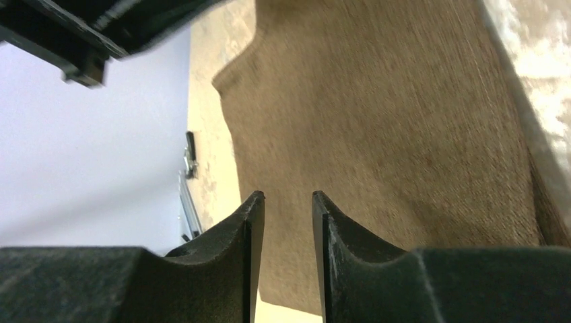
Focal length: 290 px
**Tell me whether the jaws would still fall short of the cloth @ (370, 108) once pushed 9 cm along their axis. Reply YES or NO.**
NO

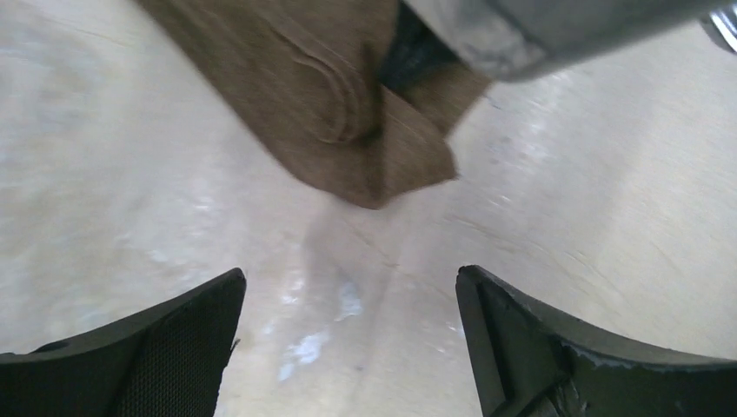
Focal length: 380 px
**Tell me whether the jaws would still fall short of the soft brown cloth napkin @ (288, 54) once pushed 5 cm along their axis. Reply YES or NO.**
YES

